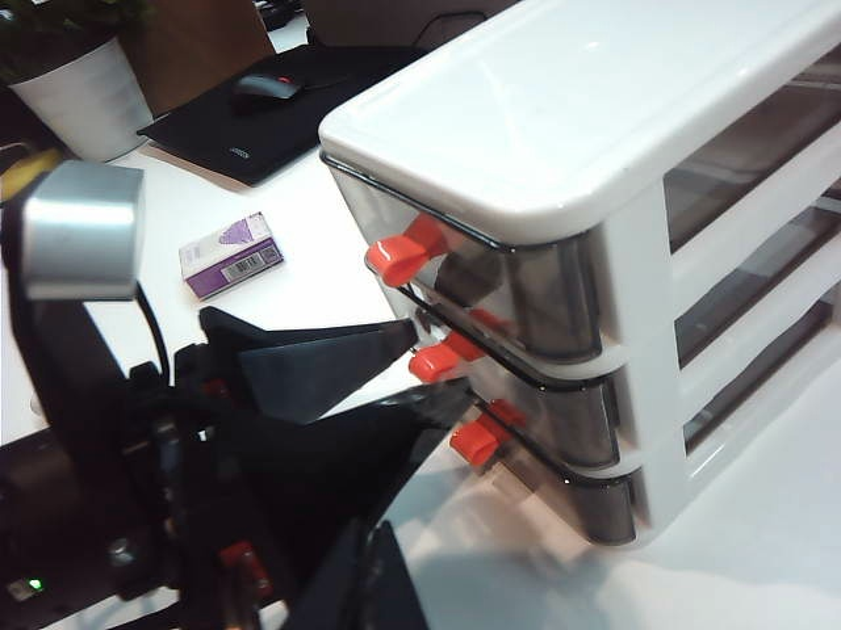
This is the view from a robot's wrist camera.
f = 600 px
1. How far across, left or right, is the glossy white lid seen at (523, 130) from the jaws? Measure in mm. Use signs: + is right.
34
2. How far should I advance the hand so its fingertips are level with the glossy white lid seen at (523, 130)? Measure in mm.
114
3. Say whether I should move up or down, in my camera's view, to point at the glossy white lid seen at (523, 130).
up
